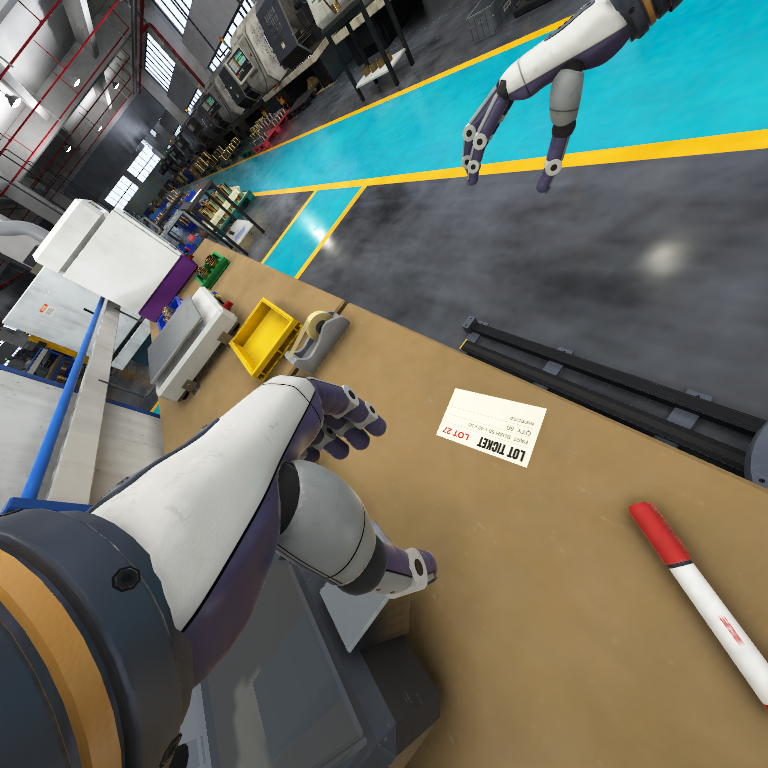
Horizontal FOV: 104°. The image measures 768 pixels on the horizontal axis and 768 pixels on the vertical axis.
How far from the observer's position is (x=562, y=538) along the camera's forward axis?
29.8 centimetres

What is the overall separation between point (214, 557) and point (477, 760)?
380 millimetres

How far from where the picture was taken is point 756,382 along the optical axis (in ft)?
2.874

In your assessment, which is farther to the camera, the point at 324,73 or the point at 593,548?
the point at 324,73

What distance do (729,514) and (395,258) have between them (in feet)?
7.339

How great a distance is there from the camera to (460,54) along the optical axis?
315.2cm

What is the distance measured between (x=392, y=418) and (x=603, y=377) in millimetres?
979

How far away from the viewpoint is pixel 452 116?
2.658 metres

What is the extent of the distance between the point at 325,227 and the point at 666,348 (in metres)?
3.143

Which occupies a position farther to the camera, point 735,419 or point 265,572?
point 735,419

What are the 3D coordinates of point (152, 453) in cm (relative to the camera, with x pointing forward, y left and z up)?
(96.5, 75.1, -22.6)

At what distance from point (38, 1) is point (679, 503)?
627.78 inches

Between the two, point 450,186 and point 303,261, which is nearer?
point 450,186

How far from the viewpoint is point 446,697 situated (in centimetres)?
29.6

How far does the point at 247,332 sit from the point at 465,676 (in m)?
0.930

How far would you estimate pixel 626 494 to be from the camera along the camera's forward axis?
0.934ft

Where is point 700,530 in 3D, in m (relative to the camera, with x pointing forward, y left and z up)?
(0.249, -0.265, -0.123)

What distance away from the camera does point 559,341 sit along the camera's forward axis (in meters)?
1.257

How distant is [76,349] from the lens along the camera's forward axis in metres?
3.408

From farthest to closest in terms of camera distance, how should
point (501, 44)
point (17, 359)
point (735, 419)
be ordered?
1. point (17, 359)
2. point (501, 44)
3. point (735, 419)

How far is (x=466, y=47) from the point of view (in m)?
3.141

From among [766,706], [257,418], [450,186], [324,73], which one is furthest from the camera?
[324,73]

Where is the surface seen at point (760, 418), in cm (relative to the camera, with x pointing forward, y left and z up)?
(81.4, -103.1, -9.5)
